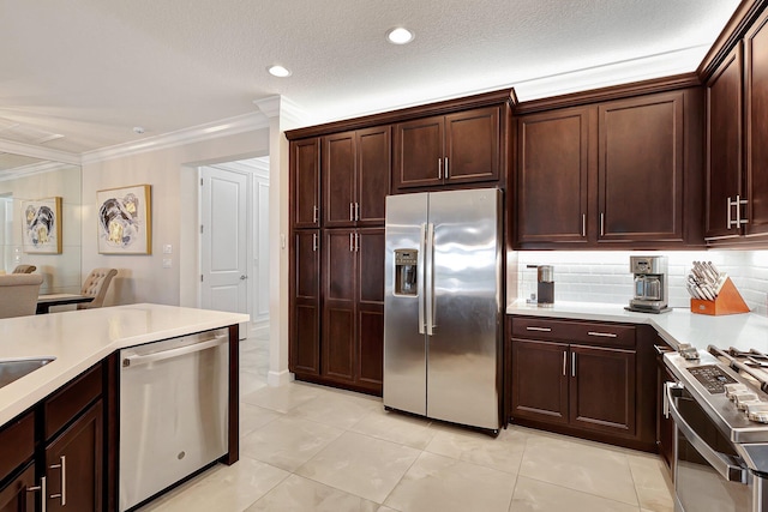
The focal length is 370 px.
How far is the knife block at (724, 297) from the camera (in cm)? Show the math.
Edges: (690, 308), (749, 308)
Actual span ≈ 37.2 cm
Span in pixels = 749 - 690 = 59 px
Distance = focal length * actual span / span in pixels = 370 * 37.2 / 59 = 233.3 cm
